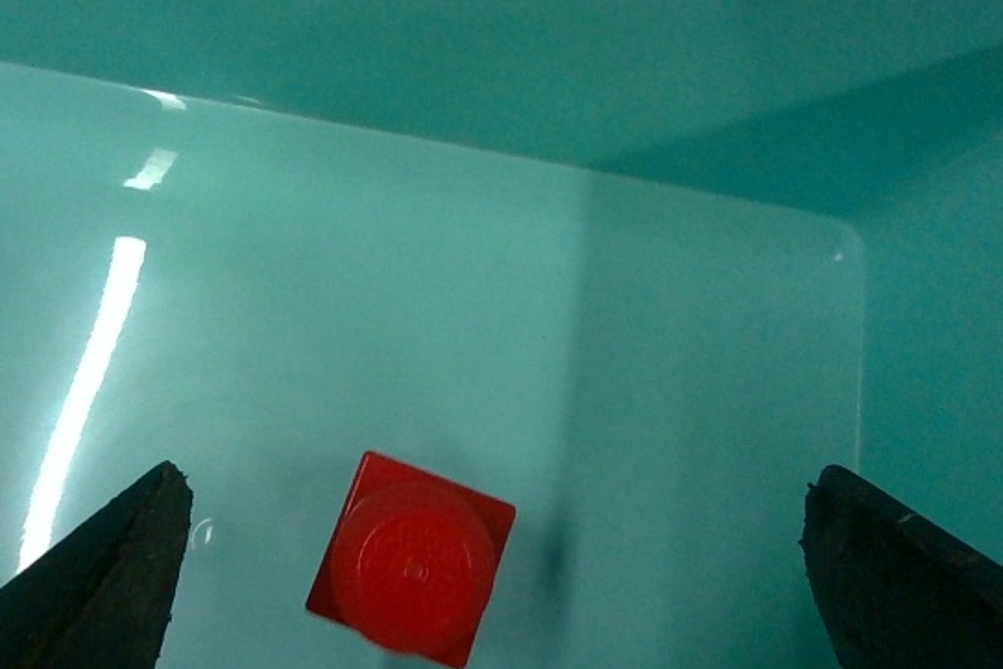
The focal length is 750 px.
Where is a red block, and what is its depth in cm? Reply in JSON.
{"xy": [412, 557], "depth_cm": 11.9}
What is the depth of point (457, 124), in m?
0.181
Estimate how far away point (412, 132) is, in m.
0.190
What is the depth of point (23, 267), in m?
0.186
